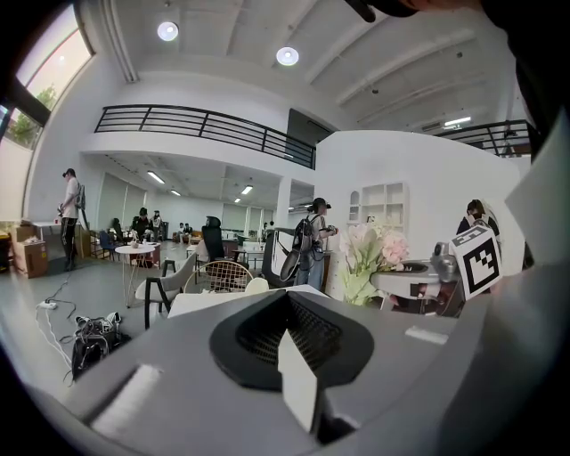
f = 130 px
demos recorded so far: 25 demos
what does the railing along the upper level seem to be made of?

it looks like it's made of black metal.

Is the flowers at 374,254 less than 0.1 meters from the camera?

no

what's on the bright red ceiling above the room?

the ceiling is actually white, not red, and it has lights on it.

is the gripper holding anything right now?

nothing that i can see

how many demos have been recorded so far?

25 demos have been recorded so far.

